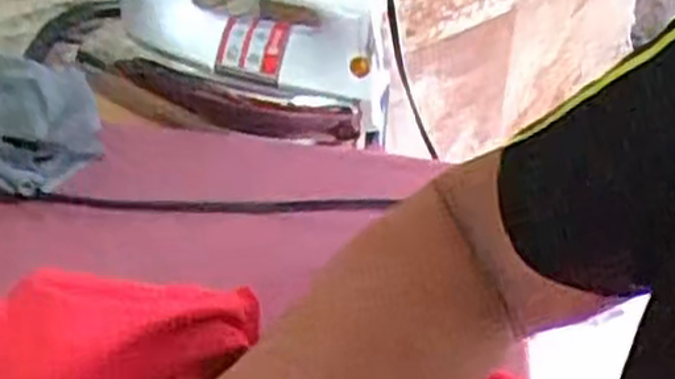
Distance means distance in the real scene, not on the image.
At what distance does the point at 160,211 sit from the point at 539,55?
1.819 ft

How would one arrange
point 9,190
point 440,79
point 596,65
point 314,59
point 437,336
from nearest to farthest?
point 437,336
point 9,190
point 314,59
point 440,79
point 596,65

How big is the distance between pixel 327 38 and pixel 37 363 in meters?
0.421

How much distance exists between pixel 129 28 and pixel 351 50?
16.3cm

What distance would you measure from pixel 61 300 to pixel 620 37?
2.875ft

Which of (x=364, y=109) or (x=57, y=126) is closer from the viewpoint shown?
(x=57, y=126)

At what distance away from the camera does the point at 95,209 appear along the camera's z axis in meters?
0.611

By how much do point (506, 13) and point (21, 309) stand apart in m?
0.687

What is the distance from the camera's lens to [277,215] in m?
0.637

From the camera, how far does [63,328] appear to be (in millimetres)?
374

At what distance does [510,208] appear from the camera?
360 millimetres

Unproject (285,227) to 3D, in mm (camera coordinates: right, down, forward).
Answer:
(-34, 25, 636)

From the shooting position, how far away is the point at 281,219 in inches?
25.05

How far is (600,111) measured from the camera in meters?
0.330

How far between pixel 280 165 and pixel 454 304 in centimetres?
33.3

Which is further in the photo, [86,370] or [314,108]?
[314,108]

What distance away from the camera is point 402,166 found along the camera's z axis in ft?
2.242

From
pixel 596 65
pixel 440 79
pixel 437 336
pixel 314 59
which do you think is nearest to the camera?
pixel 437 336

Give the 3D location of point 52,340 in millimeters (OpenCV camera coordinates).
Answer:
(-107, 57, 370)

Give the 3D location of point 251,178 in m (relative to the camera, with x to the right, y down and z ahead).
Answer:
(-0.060, -0.008, 0.676)

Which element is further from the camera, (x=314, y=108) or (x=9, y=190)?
(x=314, y=108)

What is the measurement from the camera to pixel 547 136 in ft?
1.133

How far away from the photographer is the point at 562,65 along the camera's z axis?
106.6cm
